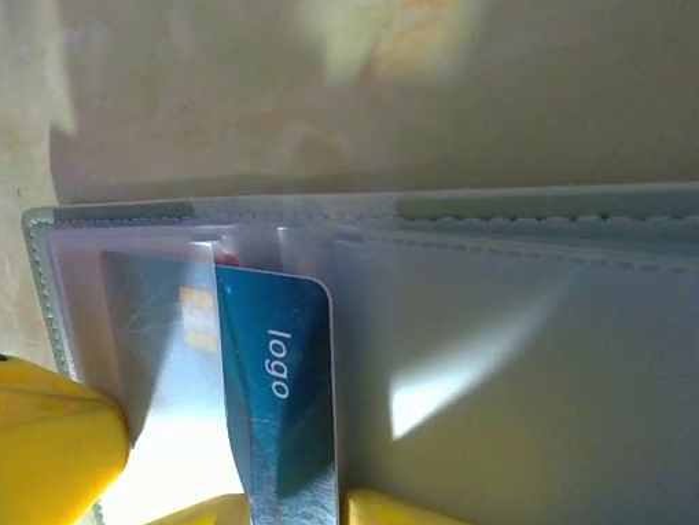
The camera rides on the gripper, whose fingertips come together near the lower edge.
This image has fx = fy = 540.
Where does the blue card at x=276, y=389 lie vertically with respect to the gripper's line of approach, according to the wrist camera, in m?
Up by 0.025 m.
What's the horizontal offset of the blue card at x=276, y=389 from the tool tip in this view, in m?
Left by 0.003 m.
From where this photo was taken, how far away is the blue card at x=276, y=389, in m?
Roughly 0.084 m.
